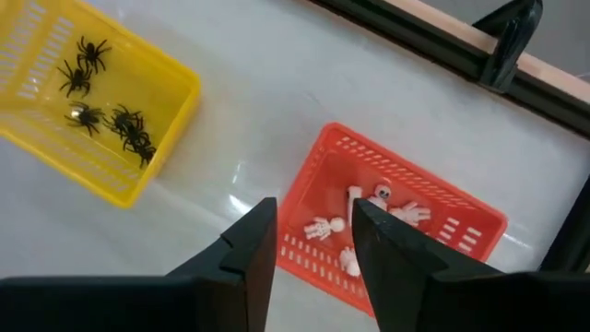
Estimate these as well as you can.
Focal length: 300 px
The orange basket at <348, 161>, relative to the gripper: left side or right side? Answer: Right.
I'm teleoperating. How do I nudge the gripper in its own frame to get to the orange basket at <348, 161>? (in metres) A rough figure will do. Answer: 0.04 m right; 0.04 m down; 0.16 m forward.
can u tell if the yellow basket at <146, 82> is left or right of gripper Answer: Left.
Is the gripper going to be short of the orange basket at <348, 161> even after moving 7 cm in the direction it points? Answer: Yes.
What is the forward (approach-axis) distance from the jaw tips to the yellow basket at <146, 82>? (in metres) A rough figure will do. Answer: About 0.18 m.
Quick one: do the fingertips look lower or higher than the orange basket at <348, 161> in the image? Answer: Lower.
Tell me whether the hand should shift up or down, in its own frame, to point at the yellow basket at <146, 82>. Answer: Up.
